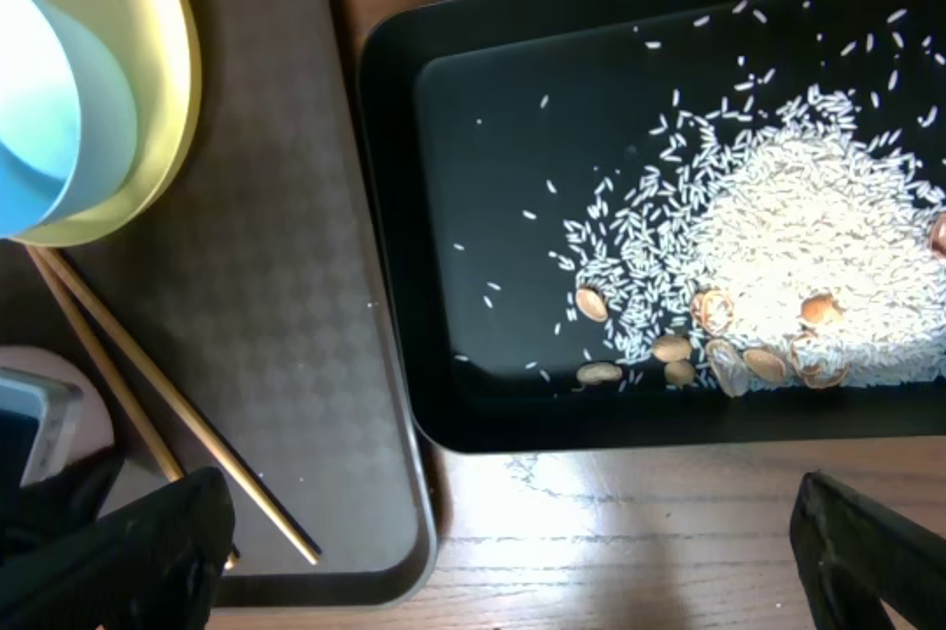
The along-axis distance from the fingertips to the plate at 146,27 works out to 9 in.
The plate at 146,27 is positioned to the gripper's left.
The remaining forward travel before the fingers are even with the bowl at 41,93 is 9 in.
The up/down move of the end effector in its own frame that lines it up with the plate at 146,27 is 3 in up.
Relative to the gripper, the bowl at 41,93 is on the left.
